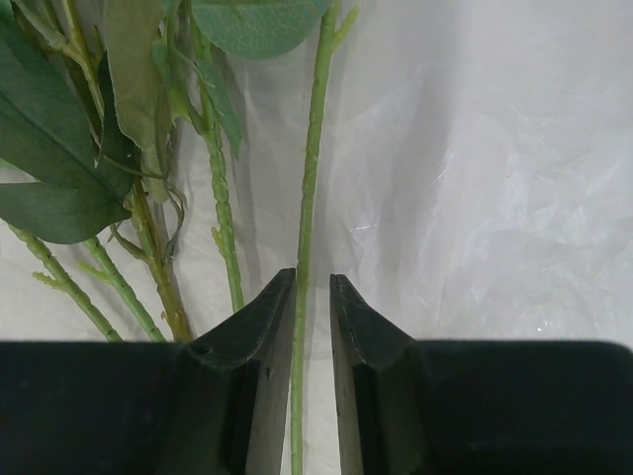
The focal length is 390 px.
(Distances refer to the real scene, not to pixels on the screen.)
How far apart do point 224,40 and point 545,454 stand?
13.0 cm

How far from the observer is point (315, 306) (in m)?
0.167

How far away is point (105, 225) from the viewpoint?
5.07 inches

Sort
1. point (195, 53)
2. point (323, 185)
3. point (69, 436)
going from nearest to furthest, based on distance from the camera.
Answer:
1. point (69, 436)
2. point (195, 53)
3. point (323, 185)

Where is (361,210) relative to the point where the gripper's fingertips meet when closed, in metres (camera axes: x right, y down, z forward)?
(0.020, -0.029, 0.005)

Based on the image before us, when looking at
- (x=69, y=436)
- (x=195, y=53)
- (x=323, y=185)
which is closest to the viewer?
(x=69, y=436)

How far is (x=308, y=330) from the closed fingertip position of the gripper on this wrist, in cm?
3.1

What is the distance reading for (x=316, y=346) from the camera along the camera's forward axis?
0.172 metres

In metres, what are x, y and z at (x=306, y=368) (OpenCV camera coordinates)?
(-0.005, 0.060, 0.176)

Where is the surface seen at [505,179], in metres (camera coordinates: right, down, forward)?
(0.071, -0.022, 0.146)

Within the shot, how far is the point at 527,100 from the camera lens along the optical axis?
138 mm

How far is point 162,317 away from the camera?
0.561 feet

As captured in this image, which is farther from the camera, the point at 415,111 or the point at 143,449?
the point at 415,111

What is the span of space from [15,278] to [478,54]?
21.5 centimetres

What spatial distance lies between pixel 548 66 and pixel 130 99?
0.139 m

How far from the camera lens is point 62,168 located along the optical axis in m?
0.115

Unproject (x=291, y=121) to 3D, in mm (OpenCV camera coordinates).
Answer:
(-10, -44, 147)

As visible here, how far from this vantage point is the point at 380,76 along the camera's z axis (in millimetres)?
140

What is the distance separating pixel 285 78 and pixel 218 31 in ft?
0.100

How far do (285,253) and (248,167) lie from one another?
3.8 centimetres

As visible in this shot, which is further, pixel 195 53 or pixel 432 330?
pixel 432 330

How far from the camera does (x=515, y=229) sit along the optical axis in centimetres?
15.1

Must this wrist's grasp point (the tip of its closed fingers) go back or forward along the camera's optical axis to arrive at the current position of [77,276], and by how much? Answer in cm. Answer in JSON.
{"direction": "forward", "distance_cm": 2.2}

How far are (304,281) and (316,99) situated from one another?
7.3 centimetres

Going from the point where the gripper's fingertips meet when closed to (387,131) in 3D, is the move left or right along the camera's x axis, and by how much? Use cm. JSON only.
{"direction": "right", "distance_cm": 2.9}

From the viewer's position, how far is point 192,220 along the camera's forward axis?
0.527ft

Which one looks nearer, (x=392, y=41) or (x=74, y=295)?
(x=392, y=41)
